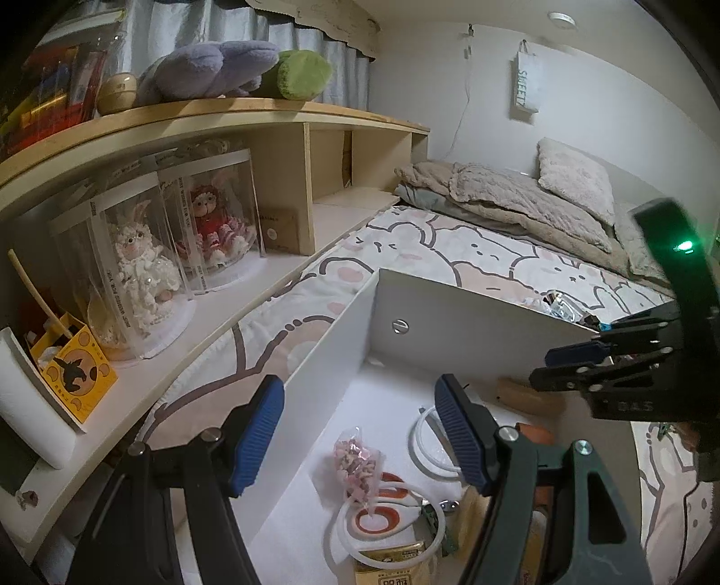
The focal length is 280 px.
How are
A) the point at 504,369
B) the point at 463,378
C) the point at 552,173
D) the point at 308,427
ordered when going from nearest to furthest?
1. the point at 308,427
2. the point at 504,369
3. the point at 463,378
4. the point at 552,173

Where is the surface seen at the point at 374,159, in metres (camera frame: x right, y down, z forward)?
(0.069, -0.591, 0.984)

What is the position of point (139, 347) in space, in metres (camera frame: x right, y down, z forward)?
(-0.279, 0.050, 0.271)

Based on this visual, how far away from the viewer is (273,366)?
0.32m

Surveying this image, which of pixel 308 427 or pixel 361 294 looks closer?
pixel 308 427

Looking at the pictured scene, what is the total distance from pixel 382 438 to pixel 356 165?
1059mm

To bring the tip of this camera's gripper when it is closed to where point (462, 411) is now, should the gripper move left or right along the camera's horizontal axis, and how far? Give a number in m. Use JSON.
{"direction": "right", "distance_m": 0.035}

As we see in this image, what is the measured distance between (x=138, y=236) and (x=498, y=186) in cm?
98.4

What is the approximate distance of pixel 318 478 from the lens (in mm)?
207

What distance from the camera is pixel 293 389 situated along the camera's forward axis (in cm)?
16.9

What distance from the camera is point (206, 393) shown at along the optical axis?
0.27 metres

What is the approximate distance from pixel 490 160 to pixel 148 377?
1.44 metres

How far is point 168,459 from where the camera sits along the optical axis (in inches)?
2.49

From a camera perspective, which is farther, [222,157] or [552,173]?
[552,173]

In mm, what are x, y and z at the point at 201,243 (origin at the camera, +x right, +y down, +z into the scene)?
(-254, -107, 392)

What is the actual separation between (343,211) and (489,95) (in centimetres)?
97.3

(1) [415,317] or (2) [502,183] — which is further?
(2) [502,183]

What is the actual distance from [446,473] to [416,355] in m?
0.14

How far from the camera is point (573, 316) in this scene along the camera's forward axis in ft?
1.32

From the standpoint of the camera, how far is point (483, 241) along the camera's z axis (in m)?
0.72

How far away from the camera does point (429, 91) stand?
98.8 cm

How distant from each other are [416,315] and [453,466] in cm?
16.2

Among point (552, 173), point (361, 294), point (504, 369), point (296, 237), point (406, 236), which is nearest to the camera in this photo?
point (361, 294)

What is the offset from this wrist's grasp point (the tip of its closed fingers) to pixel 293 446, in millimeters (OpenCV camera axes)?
(-49, 72, 63)

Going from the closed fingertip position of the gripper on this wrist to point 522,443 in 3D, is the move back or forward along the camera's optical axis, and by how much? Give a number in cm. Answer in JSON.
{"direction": "back", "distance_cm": 6.7}

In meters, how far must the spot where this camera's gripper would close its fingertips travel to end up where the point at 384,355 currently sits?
0.21

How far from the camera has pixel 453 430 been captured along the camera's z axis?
0.09 meters
